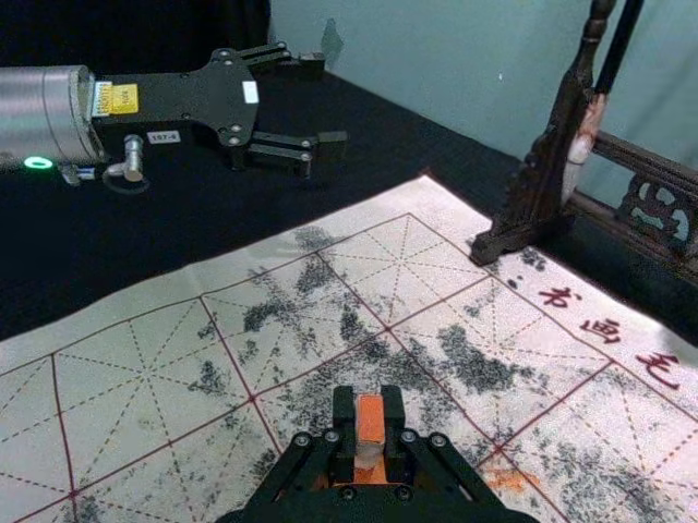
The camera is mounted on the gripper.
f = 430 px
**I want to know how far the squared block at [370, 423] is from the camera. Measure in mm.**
approx. 151 mm

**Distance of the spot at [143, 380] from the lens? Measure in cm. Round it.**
approx. 26 cm

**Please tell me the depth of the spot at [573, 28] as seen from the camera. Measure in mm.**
approx. 362 mm

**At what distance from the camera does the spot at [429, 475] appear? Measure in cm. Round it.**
approx. 13 cm

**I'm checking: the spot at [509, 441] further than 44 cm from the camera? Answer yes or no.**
no

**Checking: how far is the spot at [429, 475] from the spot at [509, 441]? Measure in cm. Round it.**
approx. 12 cm

